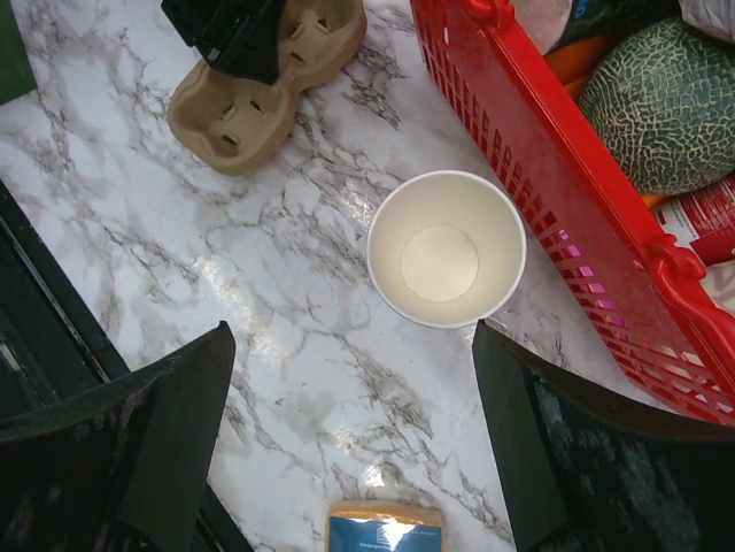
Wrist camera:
What's the depth to point column 257, row 515 in meters? Use a full sentence.
The range from the camera to point column 257, row 515 is 0.443m.
What's the depth to point column 291, row 170 in meters? Use a full sentence.
The range from the camera to point column 291, row 170 is 0.474m.
What's the depth to point column 35, row 29 in meters? Use a full sentence.
The range from the camera to point column 35, row 29 is 0.528m.
What's the depth to point column 583, row 36 in meters? Use a full sentence.
The range from the camera to point column 583, row 36 is 0.300m.
What's the depth to point column 617, row 50 in meters? Use a full sentence.
The range from the camera to point column 617, row 50 is 0.309m.
What's the depth to point column 709, row 380 in meters? Use a full sentence.
The range from the camera to point column 709, row 380 is 0.245m.
Work out how far point column 688, row 403 is from point column 617, row 50. [meters] Use a full sentence.
From point column 688, row 403 to point column 617, row 50 it is 0.245m.
